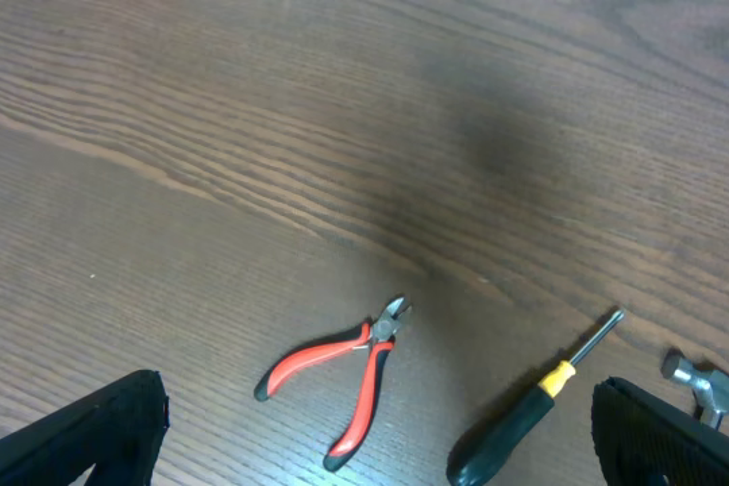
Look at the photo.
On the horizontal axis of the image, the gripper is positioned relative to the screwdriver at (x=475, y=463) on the left.
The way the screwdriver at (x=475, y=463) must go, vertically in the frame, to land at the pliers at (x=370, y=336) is up.
